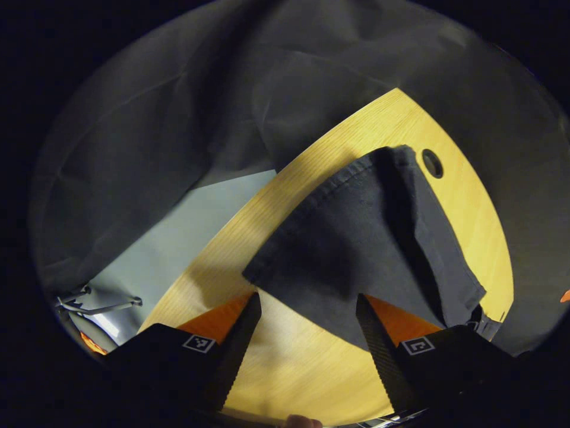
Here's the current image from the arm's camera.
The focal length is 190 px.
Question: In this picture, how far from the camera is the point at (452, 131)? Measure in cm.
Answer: 24.8 cm

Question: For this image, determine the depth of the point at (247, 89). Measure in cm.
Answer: 40.7 cm

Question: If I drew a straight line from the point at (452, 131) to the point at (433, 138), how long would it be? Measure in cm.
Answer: 14.6 cm

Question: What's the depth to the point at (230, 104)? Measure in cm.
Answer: 44.1 cm

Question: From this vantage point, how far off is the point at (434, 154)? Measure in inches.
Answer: 7.8 in

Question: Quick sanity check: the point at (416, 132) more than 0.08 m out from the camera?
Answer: Yes

